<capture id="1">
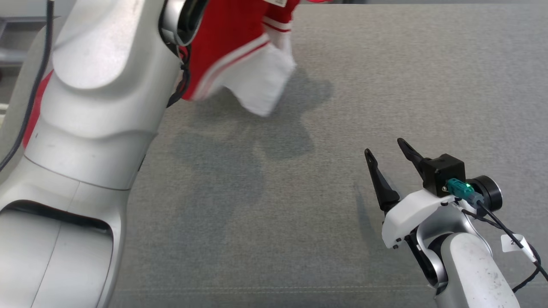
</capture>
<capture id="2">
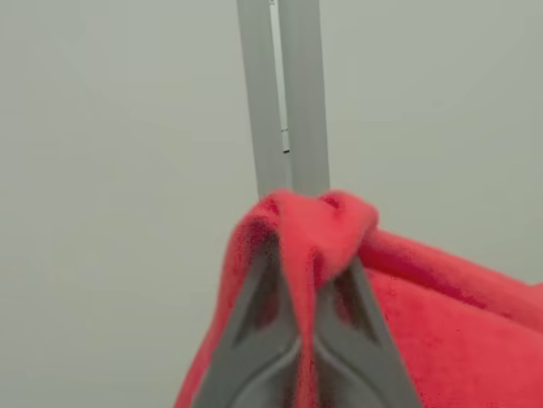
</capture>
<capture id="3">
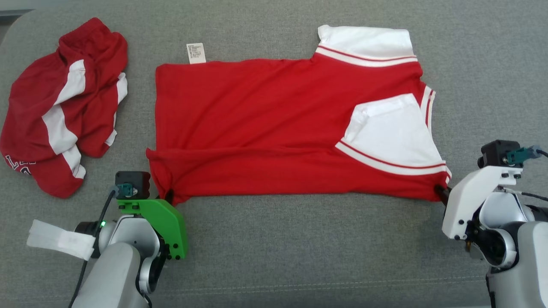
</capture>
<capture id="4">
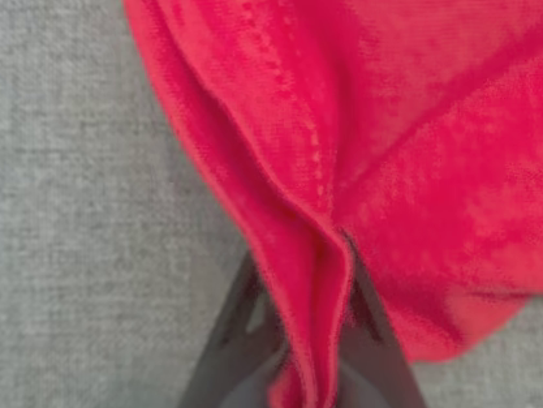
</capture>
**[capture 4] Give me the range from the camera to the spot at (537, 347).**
The camera is 3.8 inches from the spot at (537, 347).

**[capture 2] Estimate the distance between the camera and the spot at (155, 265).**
Roughly 19.8 inches from the viewpoint.

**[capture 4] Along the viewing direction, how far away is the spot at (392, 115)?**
3.9 inches from the camera.

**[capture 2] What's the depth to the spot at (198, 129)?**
The spot at (198, 129) sits about 18.8 inches away.

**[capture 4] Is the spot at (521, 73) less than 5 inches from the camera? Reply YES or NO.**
YES

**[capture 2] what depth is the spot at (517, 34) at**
It's roughly 21.6 inches from the lens.

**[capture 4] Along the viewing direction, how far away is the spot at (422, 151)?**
About 3.8 inches from the camera.

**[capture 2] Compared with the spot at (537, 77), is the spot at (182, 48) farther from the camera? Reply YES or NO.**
NO

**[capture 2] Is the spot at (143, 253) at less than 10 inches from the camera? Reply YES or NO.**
NO

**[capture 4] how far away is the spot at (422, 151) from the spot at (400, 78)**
Roughly 0.5 inches.

